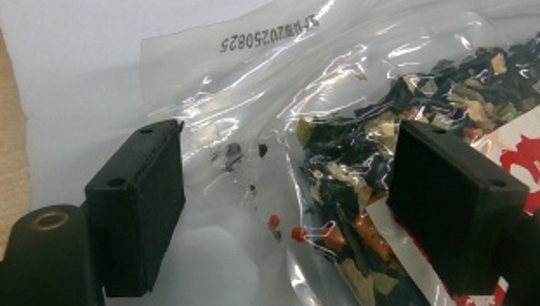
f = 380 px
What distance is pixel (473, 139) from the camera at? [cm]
10.2

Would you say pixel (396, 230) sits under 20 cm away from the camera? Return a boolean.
true

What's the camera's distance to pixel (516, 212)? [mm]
68

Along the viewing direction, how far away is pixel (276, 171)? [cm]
9.5

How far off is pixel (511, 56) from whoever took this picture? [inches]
5.0

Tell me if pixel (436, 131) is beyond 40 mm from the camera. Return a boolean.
true

